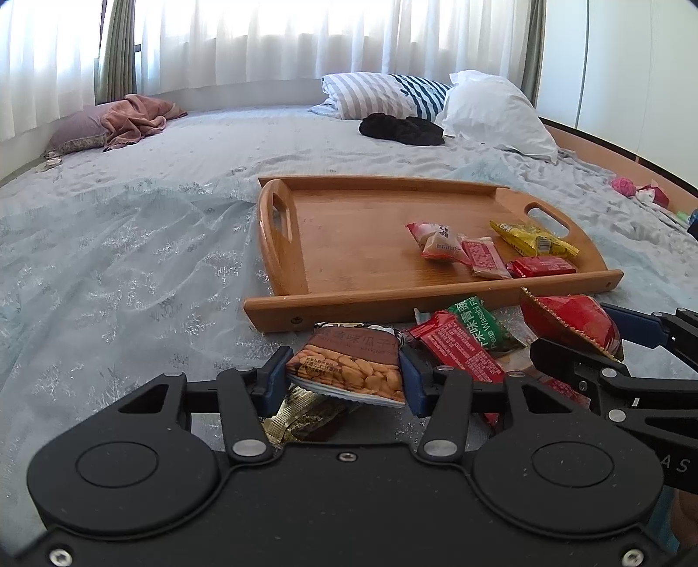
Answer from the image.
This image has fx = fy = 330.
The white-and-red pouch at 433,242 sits 257 mm from the camera.
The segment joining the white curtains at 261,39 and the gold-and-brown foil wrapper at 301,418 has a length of 1702 mm.
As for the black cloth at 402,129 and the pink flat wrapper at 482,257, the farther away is the black cloth.
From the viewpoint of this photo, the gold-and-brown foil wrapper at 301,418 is 136 mm away.
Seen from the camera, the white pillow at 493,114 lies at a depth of 944 mm.
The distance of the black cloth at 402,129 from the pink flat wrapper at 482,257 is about 648 mm.
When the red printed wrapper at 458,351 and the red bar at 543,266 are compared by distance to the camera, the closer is the red printed wrapper.
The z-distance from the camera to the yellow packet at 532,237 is 289 mm.
